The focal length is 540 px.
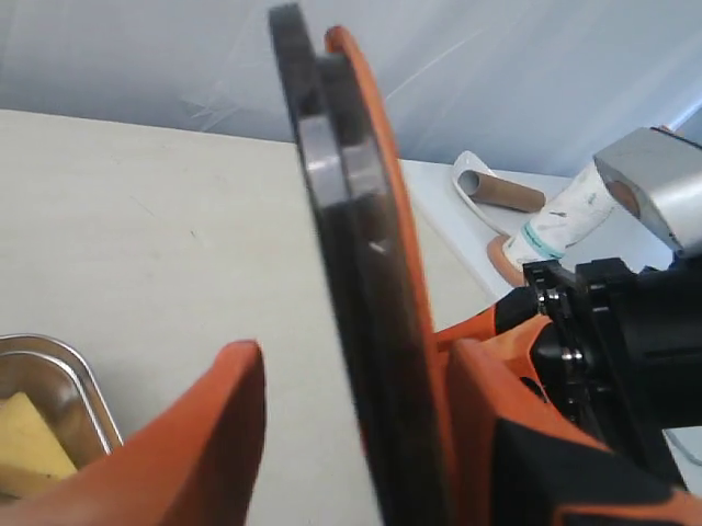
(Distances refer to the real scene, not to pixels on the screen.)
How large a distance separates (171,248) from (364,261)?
491mm

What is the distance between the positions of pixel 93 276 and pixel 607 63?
3.659 ft

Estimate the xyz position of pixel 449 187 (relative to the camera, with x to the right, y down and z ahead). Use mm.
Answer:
(186, -95, 1008)

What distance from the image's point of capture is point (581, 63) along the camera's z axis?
112.1 centimetres

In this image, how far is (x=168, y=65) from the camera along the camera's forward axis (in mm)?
676

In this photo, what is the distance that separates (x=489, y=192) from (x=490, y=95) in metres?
0.204

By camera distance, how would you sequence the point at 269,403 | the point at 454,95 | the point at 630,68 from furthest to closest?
the point at 630,68 > the point at 454,95 > the point at 269,403

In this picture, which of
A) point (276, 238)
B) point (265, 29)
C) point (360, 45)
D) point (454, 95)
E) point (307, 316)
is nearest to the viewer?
point (307, 316)

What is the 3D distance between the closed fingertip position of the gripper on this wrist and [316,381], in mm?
421

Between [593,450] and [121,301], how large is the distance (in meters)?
0.457

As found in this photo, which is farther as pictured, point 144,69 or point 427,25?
point 427,25

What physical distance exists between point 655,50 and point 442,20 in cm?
65.4

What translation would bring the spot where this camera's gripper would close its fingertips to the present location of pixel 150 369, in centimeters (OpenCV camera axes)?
(-16.2, 7.4, 31.9)

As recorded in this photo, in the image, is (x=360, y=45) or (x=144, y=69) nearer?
(x=144, y=69)

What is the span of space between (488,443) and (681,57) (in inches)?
59.22

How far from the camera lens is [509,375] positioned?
0.326 ft

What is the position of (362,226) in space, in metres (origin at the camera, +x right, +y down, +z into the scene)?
(0.002, -0.002, 0.091)

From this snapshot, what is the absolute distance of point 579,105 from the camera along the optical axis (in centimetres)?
124.8

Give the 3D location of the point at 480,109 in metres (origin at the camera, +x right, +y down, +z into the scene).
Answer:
(0.263, -0.260, 1.084)

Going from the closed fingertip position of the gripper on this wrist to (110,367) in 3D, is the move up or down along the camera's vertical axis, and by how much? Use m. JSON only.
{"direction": "down", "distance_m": 0.068}

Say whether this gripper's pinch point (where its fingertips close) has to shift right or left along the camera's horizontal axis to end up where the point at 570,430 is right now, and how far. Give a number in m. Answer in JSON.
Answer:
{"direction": "right", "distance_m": 0.031}

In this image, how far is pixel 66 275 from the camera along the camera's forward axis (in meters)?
0.457

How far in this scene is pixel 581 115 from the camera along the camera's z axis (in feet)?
4.233

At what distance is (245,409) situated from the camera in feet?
0.336

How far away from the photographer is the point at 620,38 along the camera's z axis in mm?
1120

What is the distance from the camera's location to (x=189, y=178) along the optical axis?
0.643m

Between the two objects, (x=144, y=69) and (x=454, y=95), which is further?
(x=454, y=95)
